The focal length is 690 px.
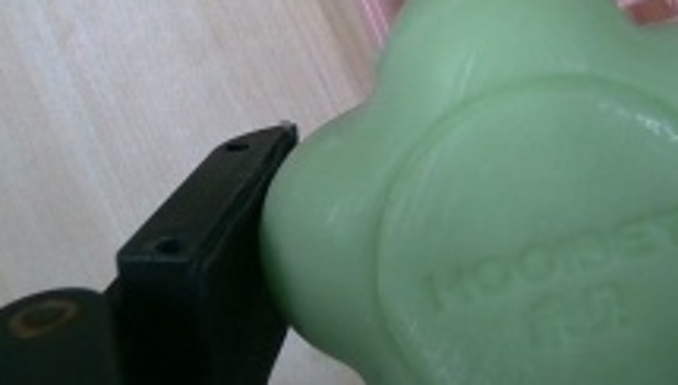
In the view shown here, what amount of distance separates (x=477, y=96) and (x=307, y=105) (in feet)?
0.421

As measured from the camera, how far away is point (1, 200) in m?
0.206

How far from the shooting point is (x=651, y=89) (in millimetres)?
63

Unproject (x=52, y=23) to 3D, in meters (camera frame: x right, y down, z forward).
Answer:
(-0.078, -0.047, 0.199)

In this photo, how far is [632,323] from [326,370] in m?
0.140

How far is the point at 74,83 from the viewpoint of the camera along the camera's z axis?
200mm

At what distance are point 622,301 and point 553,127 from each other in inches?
0.76

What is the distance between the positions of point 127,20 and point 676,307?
6.66 inches

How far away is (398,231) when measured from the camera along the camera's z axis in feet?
0.224

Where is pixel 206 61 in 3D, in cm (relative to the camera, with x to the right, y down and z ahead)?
(-3.6, -3.6, 19.3)

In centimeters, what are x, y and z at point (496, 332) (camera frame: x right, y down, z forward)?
(1.6, 1.4, 6.9)

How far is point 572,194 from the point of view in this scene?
2.54 inches

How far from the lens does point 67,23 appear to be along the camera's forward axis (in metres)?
0.198

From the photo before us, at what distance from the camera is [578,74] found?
0.207ft

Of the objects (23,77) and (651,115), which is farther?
(23,77)

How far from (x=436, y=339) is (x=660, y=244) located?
0.080ft

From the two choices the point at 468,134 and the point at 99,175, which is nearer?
the point at 468,134

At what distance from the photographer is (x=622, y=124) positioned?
62 mm

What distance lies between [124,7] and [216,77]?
0.104ft

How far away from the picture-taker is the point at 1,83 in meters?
0.203

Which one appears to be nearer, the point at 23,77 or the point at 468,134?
the point at 468,134
